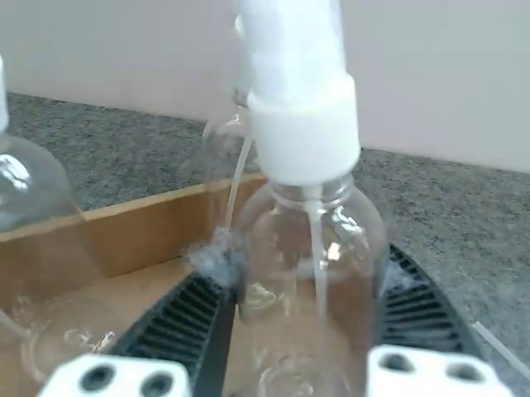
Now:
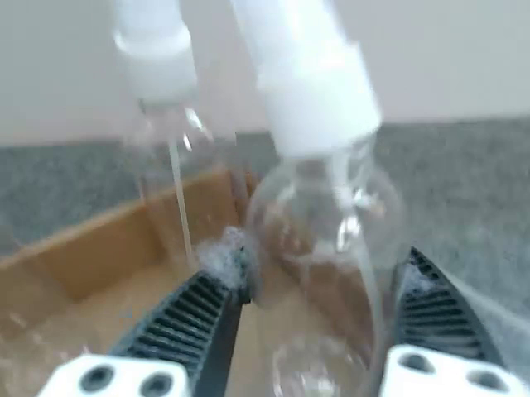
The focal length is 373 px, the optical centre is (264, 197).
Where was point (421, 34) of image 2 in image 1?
[496, 86]
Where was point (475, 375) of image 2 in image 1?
on the gripper
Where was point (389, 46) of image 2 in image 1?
[462, 91]
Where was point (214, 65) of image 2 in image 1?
hidden
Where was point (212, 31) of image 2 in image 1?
hidden
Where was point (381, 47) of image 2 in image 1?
[453, 90]
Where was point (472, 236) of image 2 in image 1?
[517, 302]
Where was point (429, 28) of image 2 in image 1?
[506, 83]
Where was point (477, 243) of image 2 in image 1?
[522, 309]
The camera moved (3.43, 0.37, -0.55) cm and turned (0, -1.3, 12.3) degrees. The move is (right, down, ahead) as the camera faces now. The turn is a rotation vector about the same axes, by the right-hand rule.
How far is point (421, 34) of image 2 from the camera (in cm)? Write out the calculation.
Same point in image 1: (496, 86)
Lens distortion: small
With the camera's turn undone = (496, 86) rotated by (0, 1.3, -12.3) degrees = (478, 36)
Parallax in x = 478 - 421 = 57 px
Pixels from centre = 478 - 264 = 214 px
Depth = (focal length * move right - pixels from centre * move ahead) / parallax = (373 * 3.43 - 214 * (-0.55)) / 57 = (1279.39 - (-117.7)) / 57 = 1397.09 / 57 = 24.5 cm
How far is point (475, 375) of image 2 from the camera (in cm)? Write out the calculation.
Same point in image 1: it moves with the camera, so can't triangulate
Depth: about 6.8 cm
